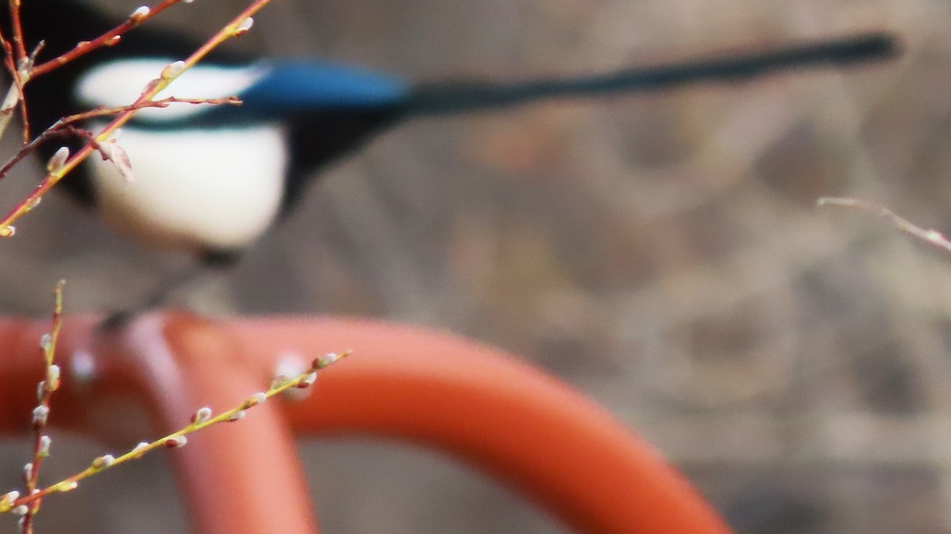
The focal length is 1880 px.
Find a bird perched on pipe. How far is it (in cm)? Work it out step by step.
Position in the image: (276, 112)
Opposite edges: (30, 125), (895, 46)
Apparent span = √((895 − 30)² + (125 − 46)²) = 869 px
Actual span ≈ 46.0 cm
Distance = focal length × actual span ÷ apparent span = 1880 × 46.0 ÷ 869 = 99.5 cm
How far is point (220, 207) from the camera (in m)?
0.984
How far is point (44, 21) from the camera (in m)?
0.967
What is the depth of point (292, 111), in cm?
102.1
